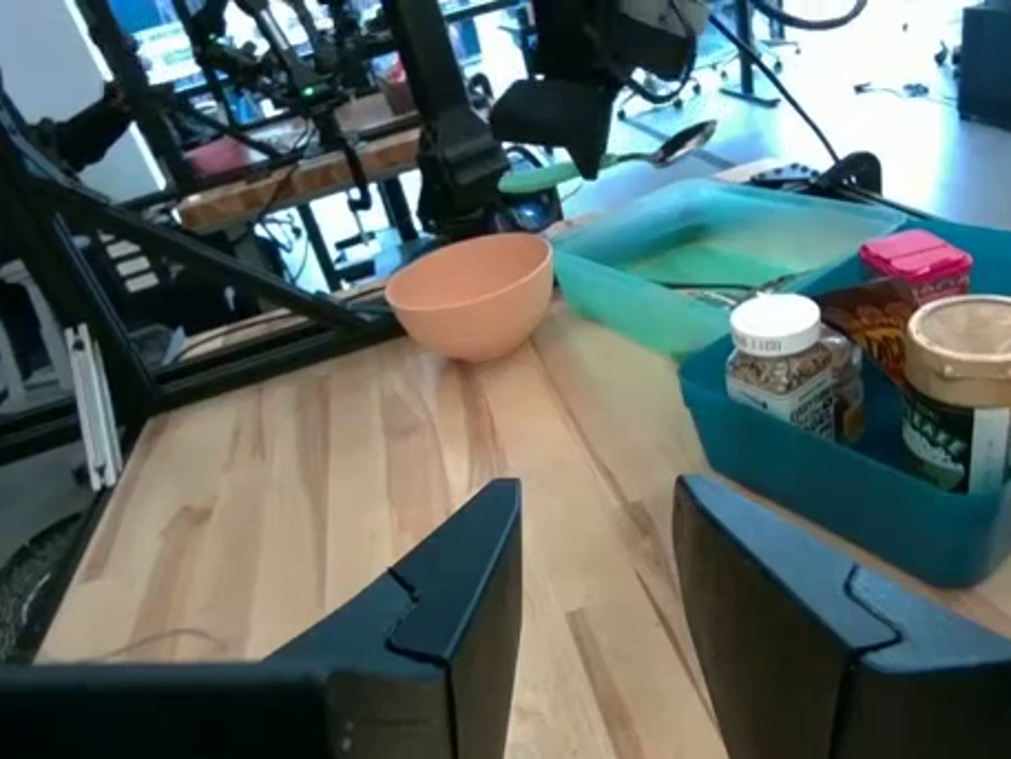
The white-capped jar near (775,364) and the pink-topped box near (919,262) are 6 inches apart.
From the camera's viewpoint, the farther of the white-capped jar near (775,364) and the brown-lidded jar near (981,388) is the white-capped jar.
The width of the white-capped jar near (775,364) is 2 inches.
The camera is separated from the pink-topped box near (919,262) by 17 inches.
